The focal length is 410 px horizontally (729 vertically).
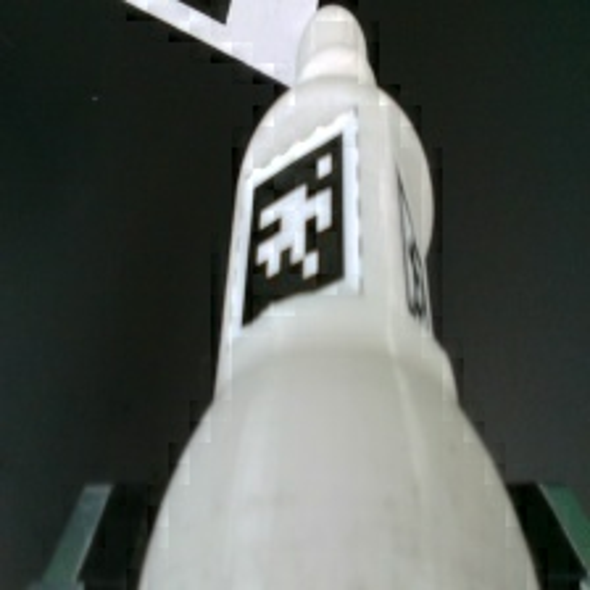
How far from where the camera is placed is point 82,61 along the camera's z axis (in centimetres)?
22.0

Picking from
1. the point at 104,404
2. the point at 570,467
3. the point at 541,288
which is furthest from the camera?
the point at 541,288

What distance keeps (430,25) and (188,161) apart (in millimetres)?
161

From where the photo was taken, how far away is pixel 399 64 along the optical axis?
0.836 feet

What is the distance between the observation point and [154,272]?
0.651 ft

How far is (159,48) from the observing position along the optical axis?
230 millimetres

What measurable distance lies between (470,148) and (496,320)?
62 millimetres

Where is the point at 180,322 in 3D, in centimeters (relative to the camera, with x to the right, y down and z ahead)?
(-5.6, 0.8, 19.5)

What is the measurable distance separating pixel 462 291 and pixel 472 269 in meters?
0.011

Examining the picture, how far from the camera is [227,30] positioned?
0.782 ft

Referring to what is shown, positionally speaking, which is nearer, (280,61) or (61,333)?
(61,333)

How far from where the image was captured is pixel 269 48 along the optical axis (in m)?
0.240

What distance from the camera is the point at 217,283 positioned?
20.2cm

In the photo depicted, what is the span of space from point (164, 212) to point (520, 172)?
0.204m

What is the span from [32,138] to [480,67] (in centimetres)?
25.6

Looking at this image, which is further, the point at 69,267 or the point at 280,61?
the point at 280,61

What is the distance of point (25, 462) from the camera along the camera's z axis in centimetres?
16.9

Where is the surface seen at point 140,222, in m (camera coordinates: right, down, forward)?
(-0.077, -0.019, 0.203)

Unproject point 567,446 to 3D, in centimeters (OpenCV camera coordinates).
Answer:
(13.6, 4.4, 21.1)

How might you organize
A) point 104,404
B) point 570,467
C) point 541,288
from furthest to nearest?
1. point 541,288
2. point 570,467
3. point 104,404

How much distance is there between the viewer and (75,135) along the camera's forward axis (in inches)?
8.22

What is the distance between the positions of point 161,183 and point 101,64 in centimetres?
5.3
